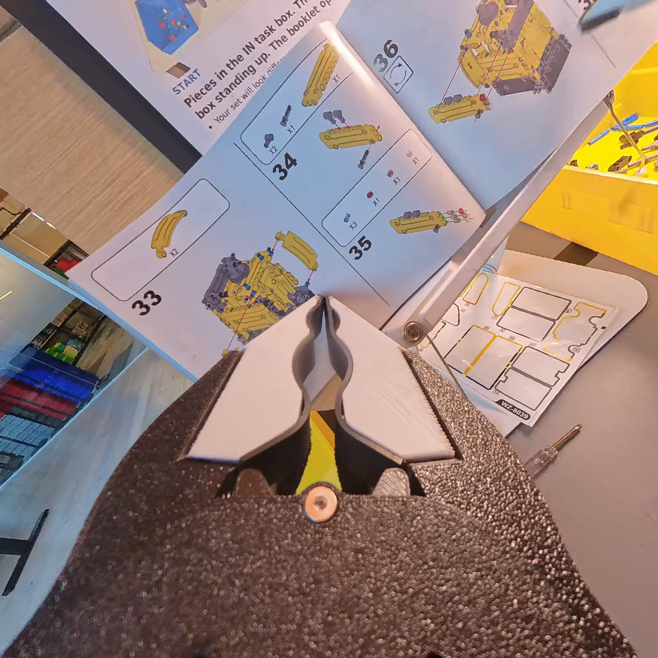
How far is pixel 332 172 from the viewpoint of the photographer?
0.14m

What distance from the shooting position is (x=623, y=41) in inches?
5.93

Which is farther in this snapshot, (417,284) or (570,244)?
(570,244)

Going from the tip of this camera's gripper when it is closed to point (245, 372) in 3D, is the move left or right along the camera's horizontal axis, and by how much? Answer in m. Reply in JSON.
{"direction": "left", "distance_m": 0.027}

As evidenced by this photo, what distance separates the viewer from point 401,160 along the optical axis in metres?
0.14

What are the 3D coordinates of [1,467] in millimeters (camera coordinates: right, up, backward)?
(-4485, -1894, -3781)

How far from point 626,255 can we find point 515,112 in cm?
20.4

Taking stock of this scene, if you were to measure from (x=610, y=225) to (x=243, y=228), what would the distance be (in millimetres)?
310

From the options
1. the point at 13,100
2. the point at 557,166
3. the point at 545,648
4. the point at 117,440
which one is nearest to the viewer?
the point at 545,648

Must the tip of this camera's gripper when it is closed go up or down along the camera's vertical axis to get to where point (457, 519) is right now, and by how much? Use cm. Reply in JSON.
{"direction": "down", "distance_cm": 4.9}

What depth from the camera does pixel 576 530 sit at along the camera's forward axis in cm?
18.4

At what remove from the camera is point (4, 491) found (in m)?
3.46

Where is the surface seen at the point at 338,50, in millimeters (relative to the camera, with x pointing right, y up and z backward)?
(4, 132, -131)

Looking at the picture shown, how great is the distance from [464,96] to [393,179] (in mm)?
62

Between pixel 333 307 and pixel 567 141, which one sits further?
pixel 567 141

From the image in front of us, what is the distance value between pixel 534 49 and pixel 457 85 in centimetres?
4.5

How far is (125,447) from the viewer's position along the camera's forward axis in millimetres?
2269

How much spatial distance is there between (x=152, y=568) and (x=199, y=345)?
10.1 centimetres

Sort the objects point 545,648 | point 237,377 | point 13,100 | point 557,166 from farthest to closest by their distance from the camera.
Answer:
point 557,166 → point 13,100 → point 237,377 → point 545,648

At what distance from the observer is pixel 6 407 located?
348.6 centimetres

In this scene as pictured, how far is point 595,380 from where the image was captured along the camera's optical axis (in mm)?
225

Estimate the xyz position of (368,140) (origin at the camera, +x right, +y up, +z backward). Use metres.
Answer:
(0.019, 0.093, -0.137)

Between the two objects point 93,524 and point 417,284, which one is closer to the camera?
point 93,524

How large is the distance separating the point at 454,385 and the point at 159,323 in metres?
0.26

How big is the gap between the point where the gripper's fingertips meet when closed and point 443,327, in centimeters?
20.4

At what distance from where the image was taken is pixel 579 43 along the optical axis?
149 mm

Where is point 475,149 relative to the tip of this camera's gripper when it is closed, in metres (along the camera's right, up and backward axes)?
(0.082, 0.085, -0.001)
